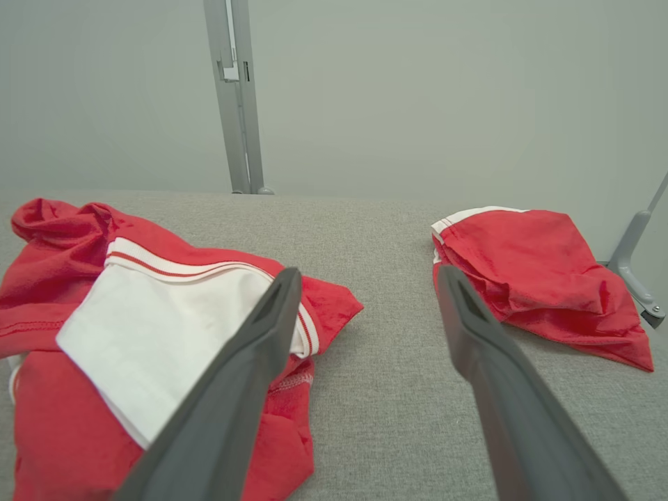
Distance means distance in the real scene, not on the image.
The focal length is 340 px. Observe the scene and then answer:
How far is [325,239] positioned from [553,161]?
655 millimetres

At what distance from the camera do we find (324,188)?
0.78 metres

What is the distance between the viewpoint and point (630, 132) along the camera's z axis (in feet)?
2.30

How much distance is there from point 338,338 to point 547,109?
70.9 centimetres

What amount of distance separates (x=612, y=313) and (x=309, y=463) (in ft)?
0.84

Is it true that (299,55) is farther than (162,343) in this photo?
Yes

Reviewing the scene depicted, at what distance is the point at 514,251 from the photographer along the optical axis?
0.30 m

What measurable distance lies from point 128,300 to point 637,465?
1.045 feet

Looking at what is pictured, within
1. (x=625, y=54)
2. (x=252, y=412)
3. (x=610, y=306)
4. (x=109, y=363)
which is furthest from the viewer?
(x=625, y=54)

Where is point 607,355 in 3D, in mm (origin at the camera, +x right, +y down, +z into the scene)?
(220, 85, 257)

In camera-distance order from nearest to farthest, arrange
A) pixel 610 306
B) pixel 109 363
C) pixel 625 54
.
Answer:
pixel 109 363 < pixel 610 306 < pixel 625 54

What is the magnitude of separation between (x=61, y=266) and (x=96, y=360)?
0.233 feet

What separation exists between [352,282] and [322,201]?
173 mm

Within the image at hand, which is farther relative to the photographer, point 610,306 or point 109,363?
point 610,306

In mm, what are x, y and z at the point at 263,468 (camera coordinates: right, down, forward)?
(-34, 106, 166)

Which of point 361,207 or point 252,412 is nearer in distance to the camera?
point 252,412

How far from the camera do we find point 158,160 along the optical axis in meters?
0.74

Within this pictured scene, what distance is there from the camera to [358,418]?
0.21 meters

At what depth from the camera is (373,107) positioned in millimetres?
685

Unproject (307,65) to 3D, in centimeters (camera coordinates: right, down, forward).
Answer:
(-5.0, -34.9, 64.5)

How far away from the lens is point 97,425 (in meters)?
0.16

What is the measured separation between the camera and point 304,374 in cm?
21.5

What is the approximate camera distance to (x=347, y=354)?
0.25 meters
